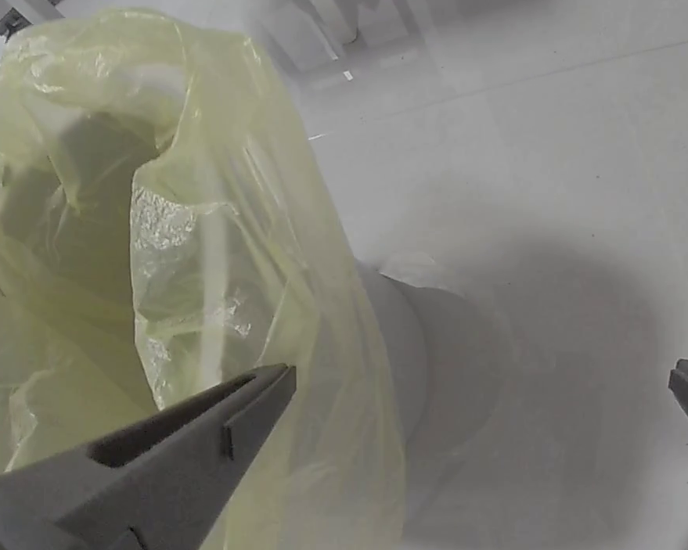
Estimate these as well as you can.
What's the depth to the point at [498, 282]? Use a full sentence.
Relative to the camera, the point at [498, 282] sits at a depth of 0.306 m.
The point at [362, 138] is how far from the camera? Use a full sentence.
The point at [362, 138] appears at a camera distance of 0.403 m.
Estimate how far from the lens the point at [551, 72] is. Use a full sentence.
The depth of the point at [551, 72] is 0.315 m.
